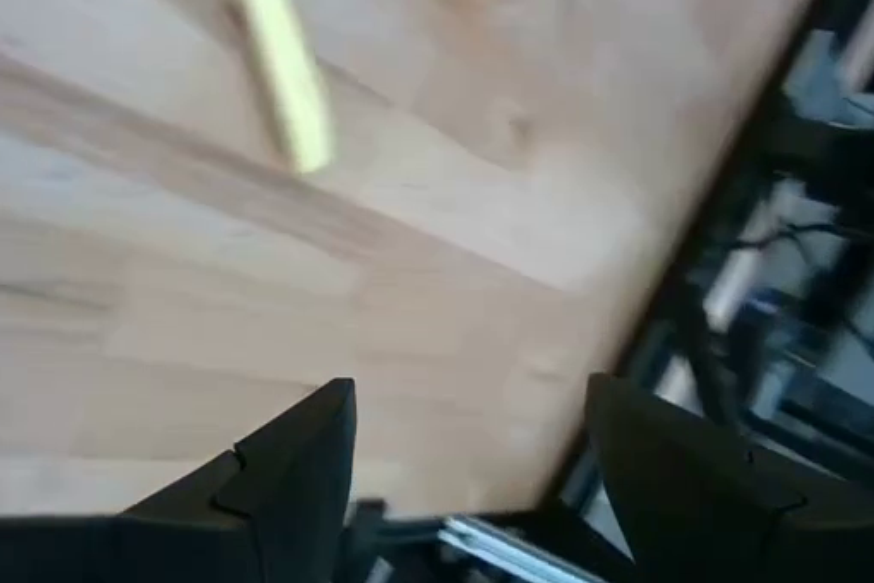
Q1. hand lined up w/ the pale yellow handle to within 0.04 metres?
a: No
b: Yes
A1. a

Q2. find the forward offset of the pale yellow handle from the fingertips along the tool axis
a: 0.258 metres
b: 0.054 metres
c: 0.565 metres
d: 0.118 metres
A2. d

